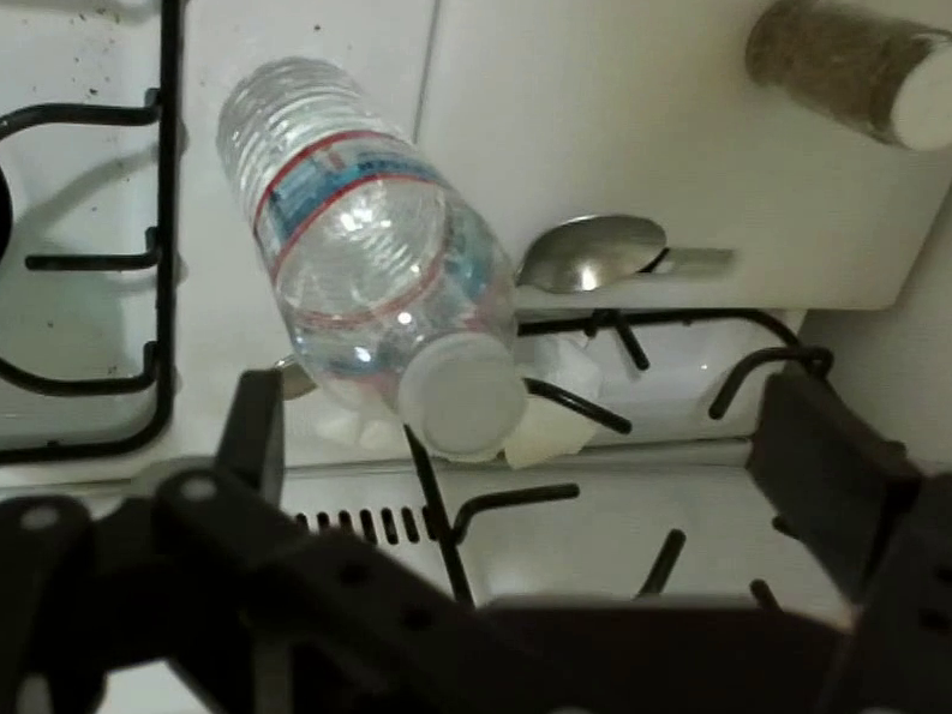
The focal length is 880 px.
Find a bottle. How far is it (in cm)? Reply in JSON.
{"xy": [387, 262], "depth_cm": 21.1}
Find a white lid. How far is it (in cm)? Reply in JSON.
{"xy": [462, 396], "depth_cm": 19.9}
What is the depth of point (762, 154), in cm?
41.9
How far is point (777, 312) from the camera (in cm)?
48.8
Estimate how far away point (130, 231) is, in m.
0.39
